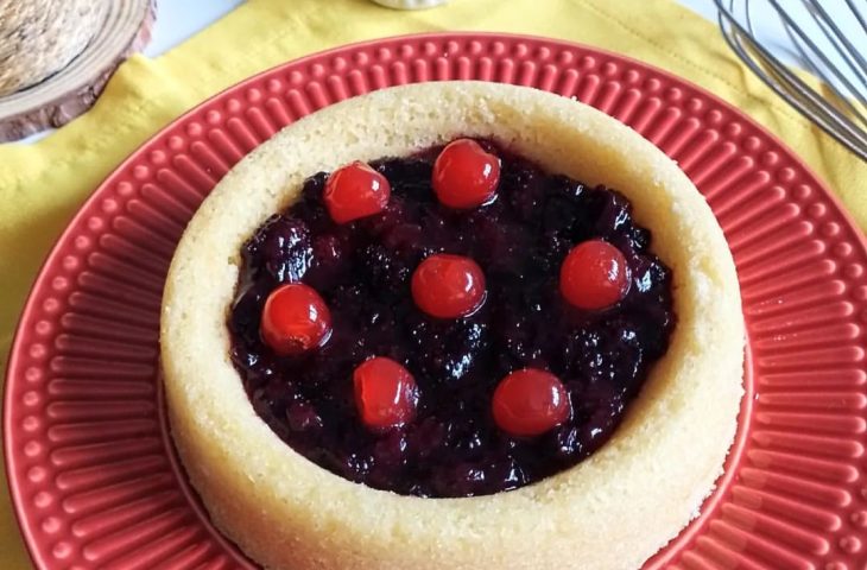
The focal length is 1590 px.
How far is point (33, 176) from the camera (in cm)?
56.0
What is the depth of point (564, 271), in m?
0.46
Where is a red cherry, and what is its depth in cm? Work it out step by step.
Location: (530, 403)
Endpoints: (492, 407), (568, 397)
Size in the image = √((568 - 492)² + (407 - 397)²) = 77 px
True size ≈ 2.1 cm
Distance = focal length · true size / size in the image = 1590 · 2.1 / 77 = 43.4 cm
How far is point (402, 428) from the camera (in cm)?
44.1
